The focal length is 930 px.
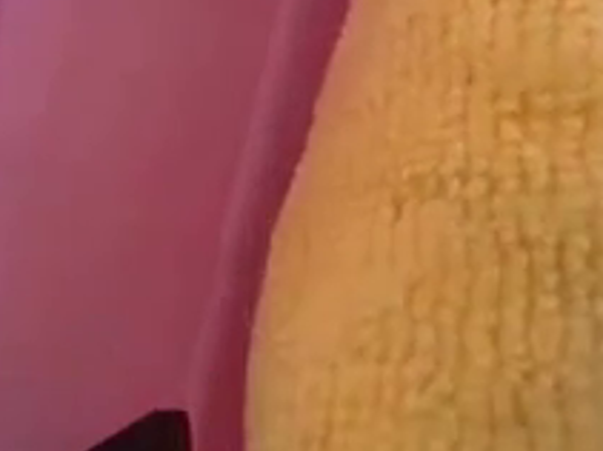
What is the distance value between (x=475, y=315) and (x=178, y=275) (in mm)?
76

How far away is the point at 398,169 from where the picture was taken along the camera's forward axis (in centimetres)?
8.0

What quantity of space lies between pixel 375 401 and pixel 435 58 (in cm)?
3.0

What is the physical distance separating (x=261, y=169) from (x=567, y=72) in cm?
7.0

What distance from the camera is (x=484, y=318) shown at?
7.4 centimetres

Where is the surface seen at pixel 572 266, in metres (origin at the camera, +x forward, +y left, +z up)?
(0.073, -0.022, -0.003)

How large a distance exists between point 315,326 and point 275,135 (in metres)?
0.065

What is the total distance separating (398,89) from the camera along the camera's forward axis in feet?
0.269

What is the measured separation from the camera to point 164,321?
0.144 metres

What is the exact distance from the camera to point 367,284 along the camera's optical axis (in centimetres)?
7.8

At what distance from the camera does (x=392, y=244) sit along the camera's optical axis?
78 mm

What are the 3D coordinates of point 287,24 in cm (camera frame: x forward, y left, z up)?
(14.0, 0.2, 2.9)

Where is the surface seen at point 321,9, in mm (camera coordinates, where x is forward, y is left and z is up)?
(138, -3, 31)

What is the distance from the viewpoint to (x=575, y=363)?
7.2 centimetres

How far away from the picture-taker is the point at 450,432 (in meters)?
0.072

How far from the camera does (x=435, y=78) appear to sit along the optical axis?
3.17 inches

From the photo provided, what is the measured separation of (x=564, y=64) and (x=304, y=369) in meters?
0.034
